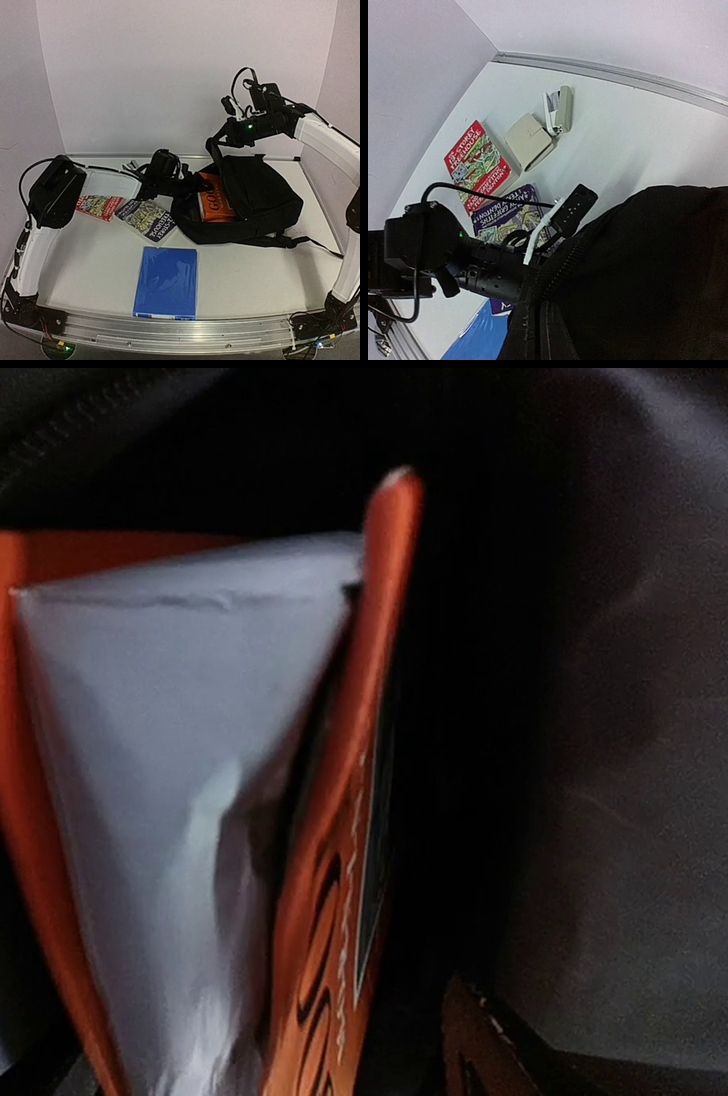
Estimate the distance from the camera to the spot at (512, 1047). Answer in millimeters. Number only.
69
Estimate the distance from the camera to the spot at (527, 1073). Answer in millimeters. Number only.
63
Estimate the distance from the camera to the spot at (516, 1029). Answer in millimeters. Number only.
74
Estimate the distance from the camera to the spot at (489, 1056). Answer in millimeters. Number only.
75
How far apart are the spot at (489, 1056) and the spot at (512, 1047) in real space, point to point in millimeters? Number only.
8
